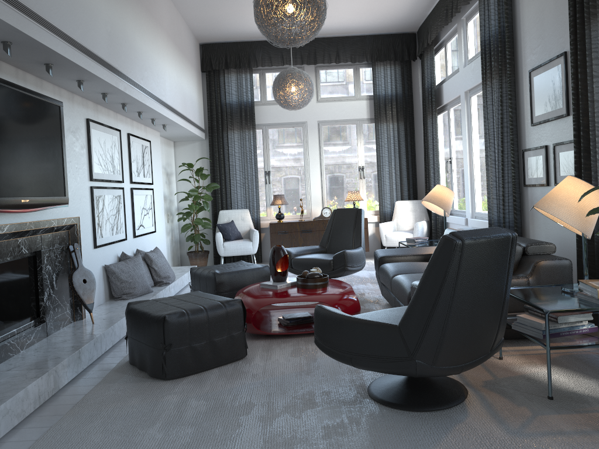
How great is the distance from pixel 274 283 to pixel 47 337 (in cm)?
157

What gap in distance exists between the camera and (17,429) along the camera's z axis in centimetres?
235

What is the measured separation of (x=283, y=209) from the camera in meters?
7.86

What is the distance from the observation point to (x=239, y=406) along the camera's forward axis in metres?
2.48

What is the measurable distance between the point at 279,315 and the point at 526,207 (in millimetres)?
2351

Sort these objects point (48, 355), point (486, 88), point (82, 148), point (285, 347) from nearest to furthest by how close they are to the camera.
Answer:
point (48, 355) < point (285, 347) < point (82, 148) < point (486, 88)

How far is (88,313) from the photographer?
4.08 metres

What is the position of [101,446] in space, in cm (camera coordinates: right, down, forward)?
(-82, 100, 214)

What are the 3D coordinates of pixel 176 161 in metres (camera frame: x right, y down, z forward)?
(-1.85, -0.64, 7.81)

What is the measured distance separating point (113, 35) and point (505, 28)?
131 inches

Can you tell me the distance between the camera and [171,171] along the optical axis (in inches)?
298

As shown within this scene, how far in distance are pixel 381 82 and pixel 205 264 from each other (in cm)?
370

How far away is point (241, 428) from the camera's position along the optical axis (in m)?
2.24

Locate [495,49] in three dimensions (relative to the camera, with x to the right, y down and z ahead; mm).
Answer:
(1810, -1428, 4794)

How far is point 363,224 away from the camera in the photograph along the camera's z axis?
550 centimetres

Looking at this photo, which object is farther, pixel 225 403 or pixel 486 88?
pixel 486 88

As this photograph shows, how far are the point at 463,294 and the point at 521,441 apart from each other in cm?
59

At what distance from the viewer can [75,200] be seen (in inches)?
158

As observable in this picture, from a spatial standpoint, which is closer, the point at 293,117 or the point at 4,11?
the point at 4,11

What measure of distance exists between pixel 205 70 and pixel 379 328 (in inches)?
246

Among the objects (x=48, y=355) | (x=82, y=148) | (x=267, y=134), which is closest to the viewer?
(x=48, y=355)

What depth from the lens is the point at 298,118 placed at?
781 centimetres

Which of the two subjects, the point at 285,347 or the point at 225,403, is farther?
the point at 285,347
